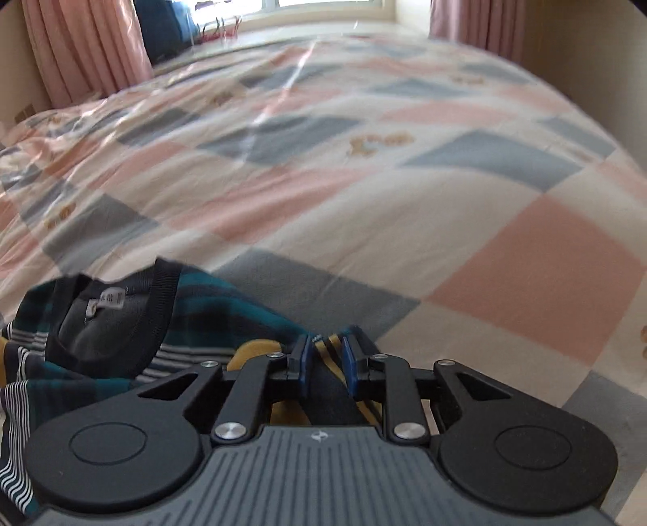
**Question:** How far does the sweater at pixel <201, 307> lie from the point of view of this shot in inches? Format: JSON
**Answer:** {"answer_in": 7.7}

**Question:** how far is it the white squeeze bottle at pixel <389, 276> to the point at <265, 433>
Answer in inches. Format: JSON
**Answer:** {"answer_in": null}

